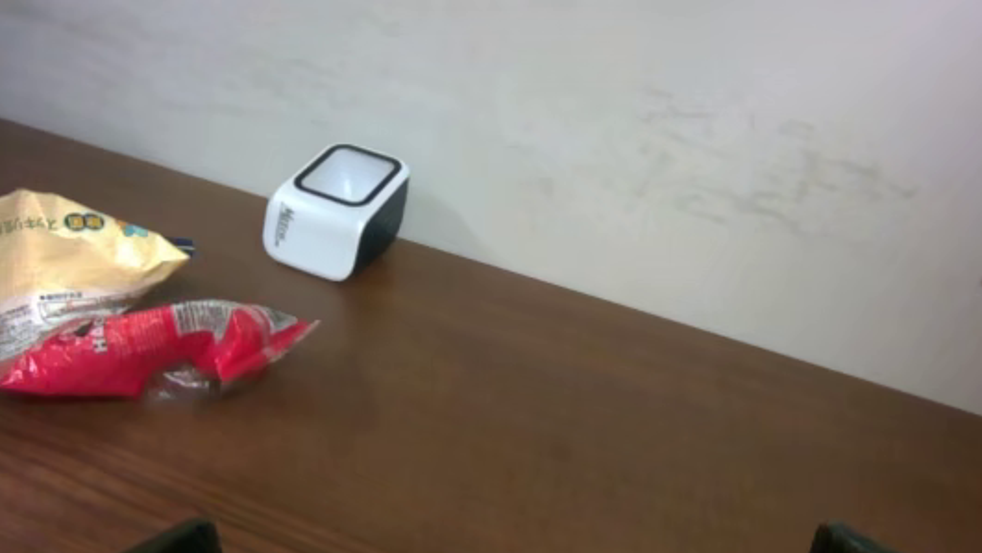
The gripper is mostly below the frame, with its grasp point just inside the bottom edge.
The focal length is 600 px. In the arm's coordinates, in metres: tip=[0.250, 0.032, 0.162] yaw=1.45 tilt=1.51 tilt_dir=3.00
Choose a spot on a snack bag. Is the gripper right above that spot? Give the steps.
Snack bag: pixel (211, 341)
Where the gripper would land: below the image
Offset right in the image ≈ -0.149 m
Offset up in the image ≈ 0.230 m
Image right, in the arm's axes = (cos(yaw), sin(yaw)) = (cos(1.45), sin(1.45)) = (0.121, 0.993)
Image up, in the arm's axes = (-sin(yaw), cos(yaw)) = (-0.993, 0.121)
Move = offset right × image right + offset up × image up = -0.149 × (0.121, 0.993) + 0.230 × (-0.993, 0.121) = (-0.246, -0.120) m
Goal = tip + move = (0.250, 0.032) + (-0.246, -0.120) = (0.004, -0.088) m
Distance to move = √((-0.246)² + (-0.120)²) = 0.274 m
Lined up (within 0.02 m)? 0.274 ≥ 0.02, so no
